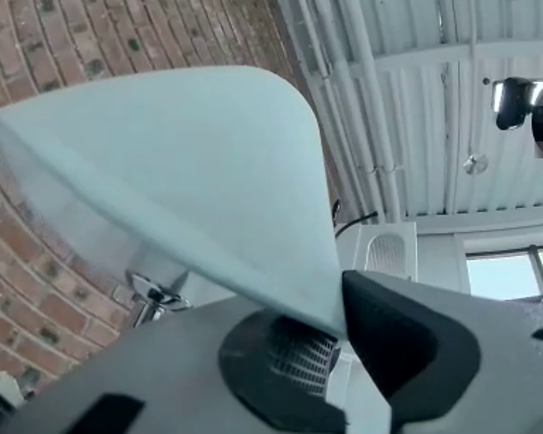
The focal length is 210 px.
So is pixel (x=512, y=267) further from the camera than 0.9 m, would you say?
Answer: yes
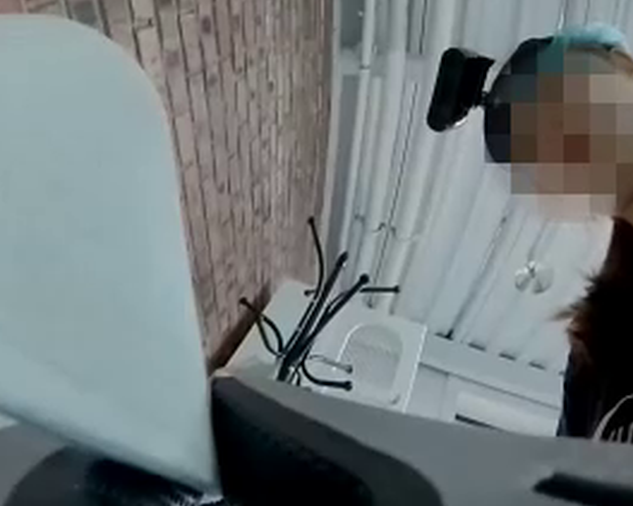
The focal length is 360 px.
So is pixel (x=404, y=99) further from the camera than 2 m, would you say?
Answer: no
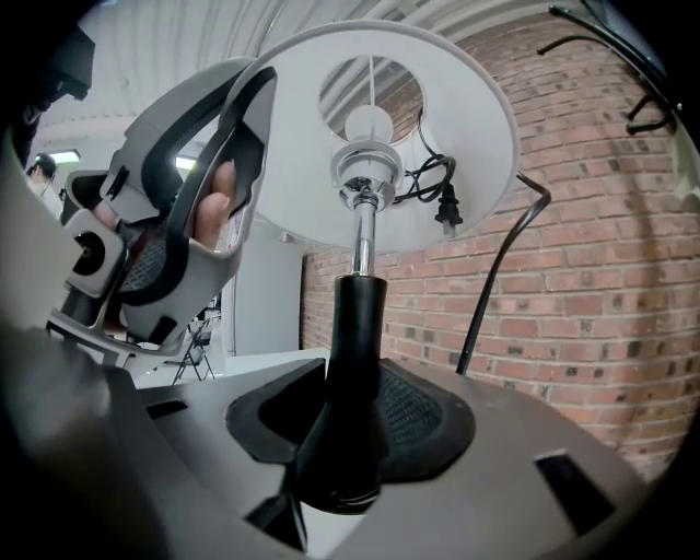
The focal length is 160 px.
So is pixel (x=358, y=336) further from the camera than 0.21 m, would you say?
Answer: no
